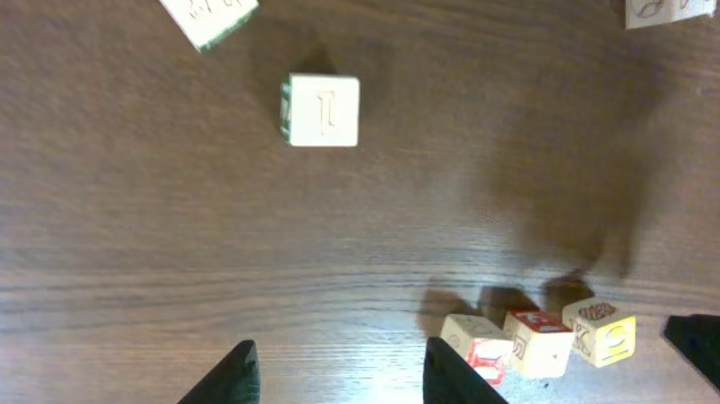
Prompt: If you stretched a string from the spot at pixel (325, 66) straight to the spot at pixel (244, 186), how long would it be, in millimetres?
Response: My estimate is 72 mm.

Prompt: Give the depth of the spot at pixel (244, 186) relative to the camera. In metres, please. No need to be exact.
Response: About 0.22 m from the camera.

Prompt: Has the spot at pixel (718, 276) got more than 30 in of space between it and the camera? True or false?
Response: false

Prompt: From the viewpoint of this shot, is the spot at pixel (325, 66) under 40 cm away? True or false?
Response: true

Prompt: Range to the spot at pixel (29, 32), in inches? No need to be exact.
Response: It's about 7 in away.

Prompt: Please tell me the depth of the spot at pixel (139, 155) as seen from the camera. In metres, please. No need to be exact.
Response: Approximately 0.20 m.

